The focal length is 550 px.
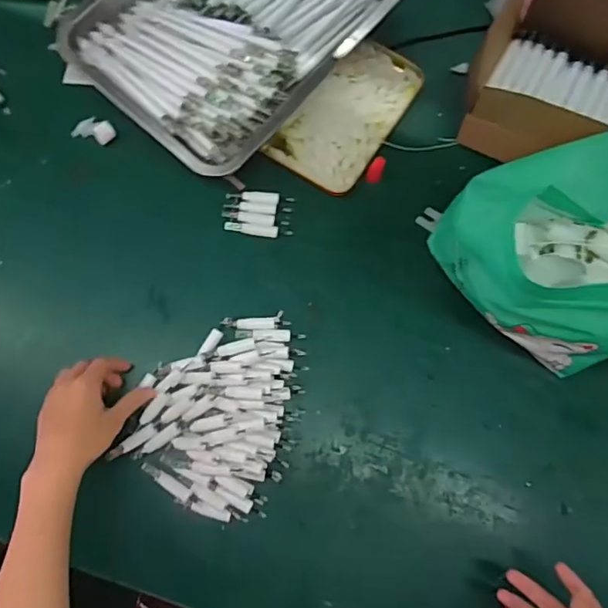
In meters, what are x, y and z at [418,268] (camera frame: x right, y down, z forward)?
(0.131, -0.040, 0.639)

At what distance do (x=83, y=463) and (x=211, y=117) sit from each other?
386 millimetres

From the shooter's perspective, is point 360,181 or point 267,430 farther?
point 360,181

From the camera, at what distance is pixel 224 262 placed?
62.2 centimetres

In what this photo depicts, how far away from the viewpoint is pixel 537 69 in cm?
63.1

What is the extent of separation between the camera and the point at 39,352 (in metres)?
0.58

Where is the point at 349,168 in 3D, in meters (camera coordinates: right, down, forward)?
(0.053, -0.160, 0.656)

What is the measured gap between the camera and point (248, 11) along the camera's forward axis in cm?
64.6

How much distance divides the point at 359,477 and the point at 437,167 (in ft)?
1.22

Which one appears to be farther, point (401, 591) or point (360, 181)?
point (360, 181)

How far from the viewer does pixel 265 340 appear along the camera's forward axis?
0.58 metres

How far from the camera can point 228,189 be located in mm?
640

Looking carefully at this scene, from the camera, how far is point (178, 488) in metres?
0.56

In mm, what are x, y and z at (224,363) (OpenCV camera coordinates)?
(-84, 63, 572)

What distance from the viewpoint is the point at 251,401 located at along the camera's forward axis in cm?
55.9

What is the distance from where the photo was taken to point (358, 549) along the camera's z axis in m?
0.56

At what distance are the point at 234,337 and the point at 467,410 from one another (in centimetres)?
26.9

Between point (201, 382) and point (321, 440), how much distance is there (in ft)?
0.47

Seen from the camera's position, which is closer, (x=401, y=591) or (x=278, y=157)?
(x=401, y=591)

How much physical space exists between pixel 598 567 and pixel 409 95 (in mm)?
574

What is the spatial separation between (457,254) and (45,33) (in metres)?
0.57
